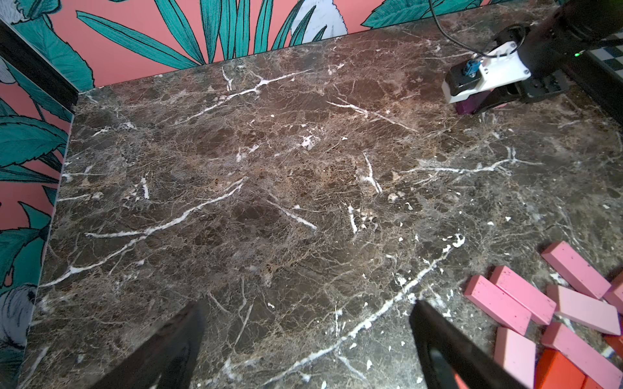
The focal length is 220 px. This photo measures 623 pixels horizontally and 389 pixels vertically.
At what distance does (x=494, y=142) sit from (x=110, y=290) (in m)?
0.61

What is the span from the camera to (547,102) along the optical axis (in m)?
0.41

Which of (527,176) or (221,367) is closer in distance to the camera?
(221,367)

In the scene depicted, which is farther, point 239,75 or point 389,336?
point 239,75

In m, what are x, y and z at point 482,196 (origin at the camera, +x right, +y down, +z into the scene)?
(0.264, 0.012, 0.328)

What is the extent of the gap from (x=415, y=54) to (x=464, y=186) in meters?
0.29

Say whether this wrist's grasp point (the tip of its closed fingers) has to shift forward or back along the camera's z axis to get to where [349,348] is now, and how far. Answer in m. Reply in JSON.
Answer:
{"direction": "forward", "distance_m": 0.155}

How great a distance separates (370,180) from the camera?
1.121 ft

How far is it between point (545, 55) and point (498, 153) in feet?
0.45

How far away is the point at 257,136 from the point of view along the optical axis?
1.247 feet

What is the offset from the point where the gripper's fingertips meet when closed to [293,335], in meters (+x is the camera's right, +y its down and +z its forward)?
(-0.015, 0.111, 0.161)

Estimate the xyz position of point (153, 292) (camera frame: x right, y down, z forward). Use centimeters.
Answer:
(-19.3, 12.4, 27.7)

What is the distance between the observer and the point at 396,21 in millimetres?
550

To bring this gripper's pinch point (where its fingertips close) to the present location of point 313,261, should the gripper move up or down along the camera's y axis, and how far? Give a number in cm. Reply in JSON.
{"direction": "down", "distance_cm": 4.1}

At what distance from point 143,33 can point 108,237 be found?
35.9 cm

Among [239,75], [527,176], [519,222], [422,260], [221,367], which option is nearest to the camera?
[221,367]

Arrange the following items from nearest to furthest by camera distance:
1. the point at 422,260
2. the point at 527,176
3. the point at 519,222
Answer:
the point at 422,260
the point at 519,222
the point at 527,176

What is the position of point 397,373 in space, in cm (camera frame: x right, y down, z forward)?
(10.1, 19.1, 24.0)

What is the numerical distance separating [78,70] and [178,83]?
19.2cm

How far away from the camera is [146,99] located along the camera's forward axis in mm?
421

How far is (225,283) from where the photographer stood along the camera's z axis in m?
0.28

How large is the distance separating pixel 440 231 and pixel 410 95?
0.25 m

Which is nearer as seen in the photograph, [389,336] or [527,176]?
[389,336]

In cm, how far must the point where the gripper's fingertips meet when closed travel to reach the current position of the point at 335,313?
19.6

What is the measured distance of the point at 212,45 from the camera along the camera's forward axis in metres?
0.47

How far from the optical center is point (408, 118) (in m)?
0.39

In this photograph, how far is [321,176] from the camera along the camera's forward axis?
13.58 inches
